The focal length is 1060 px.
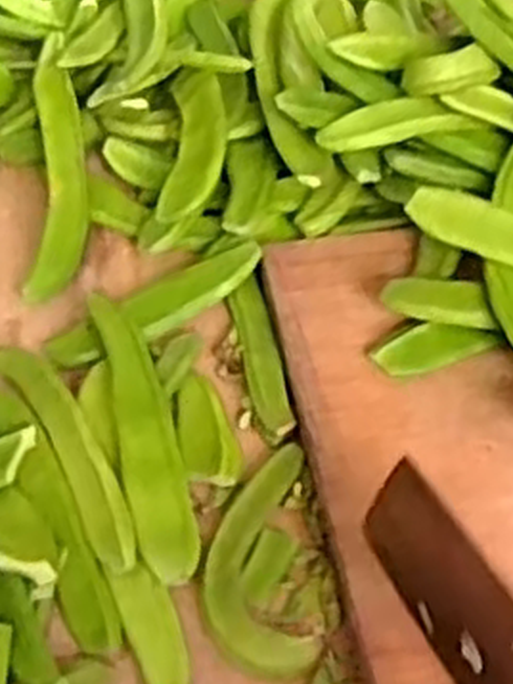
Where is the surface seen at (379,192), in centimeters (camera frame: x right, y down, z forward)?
(7.9, -9.7, 69.3)

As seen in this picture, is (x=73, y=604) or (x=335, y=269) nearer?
(x=73, y=604)

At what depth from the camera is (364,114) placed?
0.68 m

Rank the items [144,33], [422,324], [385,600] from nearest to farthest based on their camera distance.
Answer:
[385,600] < [422,324] < [144,33]

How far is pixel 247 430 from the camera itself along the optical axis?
0.63 m

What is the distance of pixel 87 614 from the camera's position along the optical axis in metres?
0.55

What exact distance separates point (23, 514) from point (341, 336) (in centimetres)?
21.2

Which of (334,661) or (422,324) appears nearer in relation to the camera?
(334,661)

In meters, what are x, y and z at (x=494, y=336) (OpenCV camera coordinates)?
(0.136, -0.004, 0.628)

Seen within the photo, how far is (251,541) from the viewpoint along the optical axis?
0.57 metres

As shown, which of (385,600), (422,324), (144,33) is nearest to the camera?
(385,600)

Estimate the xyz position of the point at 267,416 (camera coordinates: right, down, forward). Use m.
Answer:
(0.006, 0.043, 0.620)

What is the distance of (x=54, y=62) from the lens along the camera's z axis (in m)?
0.74

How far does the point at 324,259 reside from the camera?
671mm

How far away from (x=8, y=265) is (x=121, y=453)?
182 millimetres

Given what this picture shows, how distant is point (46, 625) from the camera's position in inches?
21.43

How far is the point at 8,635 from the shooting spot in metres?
0.52

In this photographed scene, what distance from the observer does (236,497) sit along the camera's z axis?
587mm

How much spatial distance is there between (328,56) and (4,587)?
399mm

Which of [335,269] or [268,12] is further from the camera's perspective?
[268,12]

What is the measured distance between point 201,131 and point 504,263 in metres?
0.22

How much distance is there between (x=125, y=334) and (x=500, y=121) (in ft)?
0.89

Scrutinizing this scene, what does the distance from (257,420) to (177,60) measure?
0.28 meters
